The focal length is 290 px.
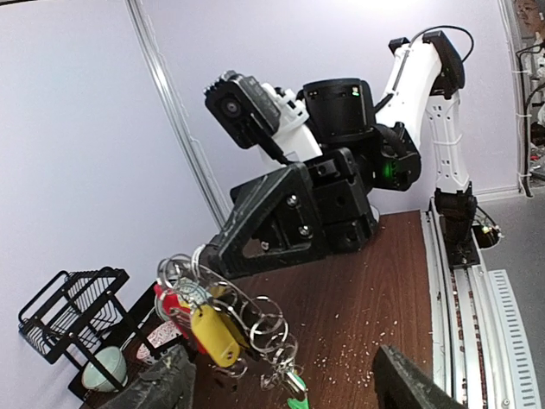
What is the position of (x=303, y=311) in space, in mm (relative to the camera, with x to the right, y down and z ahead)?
(63, 220, 569)

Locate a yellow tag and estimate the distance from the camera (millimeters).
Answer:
(217, 333), 133 millimeters

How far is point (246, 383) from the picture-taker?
1.462 ft

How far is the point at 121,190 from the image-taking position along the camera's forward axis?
2.412 ft

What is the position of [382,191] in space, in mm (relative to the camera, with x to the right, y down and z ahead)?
(318, -37, 802)

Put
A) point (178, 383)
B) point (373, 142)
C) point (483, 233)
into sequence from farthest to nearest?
1. point (483, 233)
2. point (373, 142)
3. point (178, 383)

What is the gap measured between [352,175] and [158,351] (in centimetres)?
46.2

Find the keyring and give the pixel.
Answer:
(174, 301)

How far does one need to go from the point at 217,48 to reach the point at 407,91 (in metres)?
0.65

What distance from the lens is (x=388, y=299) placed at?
512 millimetres

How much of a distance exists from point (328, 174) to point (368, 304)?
1.380ft

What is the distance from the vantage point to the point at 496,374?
28.1 centimetres

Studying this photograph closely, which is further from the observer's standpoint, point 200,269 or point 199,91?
point 199,91

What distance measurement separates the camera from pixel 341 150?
185 millimetres

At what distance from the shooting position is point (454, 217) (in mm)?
515

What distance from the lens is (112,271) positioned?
1.410 ft

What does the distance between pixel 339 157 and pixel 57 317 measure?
67.0cm

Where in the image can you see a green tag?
[296,401]

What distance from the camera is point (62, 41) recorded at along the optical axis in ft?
1.86

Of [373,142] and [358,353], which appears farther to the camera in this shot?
[358,353]
